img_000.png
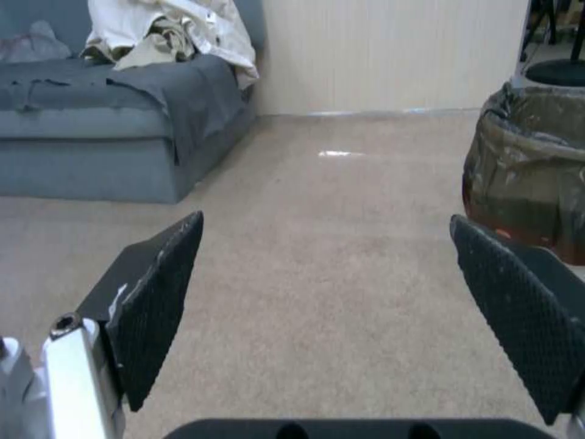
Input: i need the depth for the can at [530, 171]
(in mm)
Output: 423 millimeters
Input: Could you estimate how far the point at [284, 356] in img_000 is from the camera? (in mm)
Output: 472 millimeters
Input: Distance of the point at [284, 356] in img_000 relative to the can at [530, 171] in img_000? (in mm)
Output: 412 millimeters
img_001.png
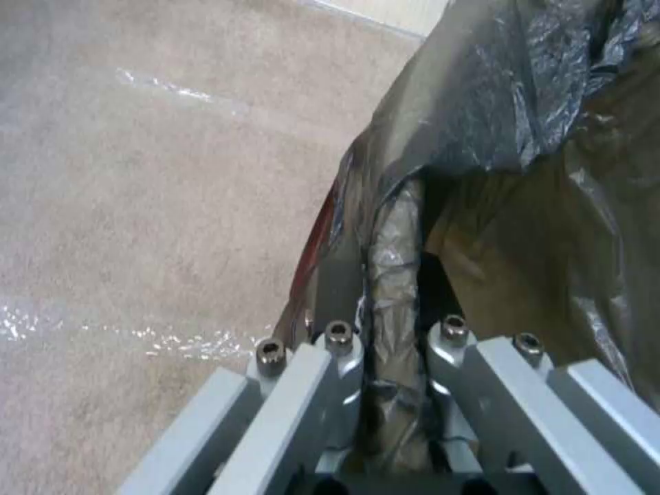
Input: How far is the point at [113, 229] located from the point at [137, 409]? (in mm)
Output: 209 millimeters
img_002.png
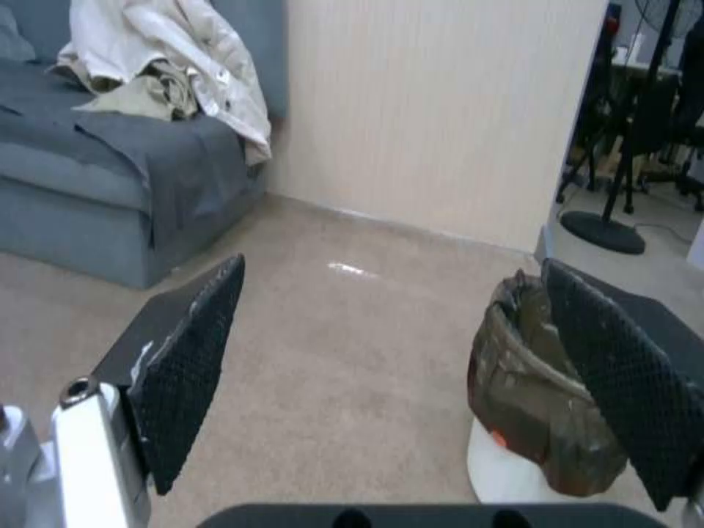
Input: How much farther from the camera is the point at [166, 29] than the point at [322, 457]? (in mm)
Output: 449 millimeters
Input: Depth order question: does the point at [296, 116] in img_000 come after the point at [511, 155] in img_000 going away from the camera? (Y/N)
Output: Y
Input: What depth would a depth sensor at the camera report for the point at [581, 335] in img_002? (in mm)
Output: 97 millimeters
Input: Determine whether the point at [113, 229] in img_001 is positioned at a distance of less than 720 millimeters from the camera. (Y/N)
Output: Y
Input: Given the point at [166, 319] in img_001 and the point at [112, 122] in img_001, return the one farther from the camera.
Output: the point at [112, 122] in img_001
